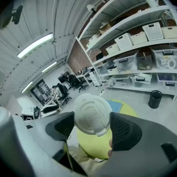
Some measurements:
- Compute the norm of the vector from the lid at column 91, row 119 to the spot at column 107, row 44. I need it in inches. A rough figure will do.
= 78
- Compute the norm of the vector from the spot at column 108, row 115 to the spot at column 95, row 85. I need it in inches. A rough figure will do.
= 101
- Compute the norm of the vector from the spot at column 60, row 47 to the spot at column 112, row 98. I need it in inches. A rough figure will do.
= 154
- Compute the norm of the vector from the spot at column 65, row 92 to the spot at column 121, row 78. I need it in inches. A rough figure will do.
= 116
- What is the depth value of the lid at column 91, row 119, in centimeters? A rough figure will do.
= 9
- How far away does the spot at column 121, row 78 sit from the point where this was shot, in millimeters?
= 1071
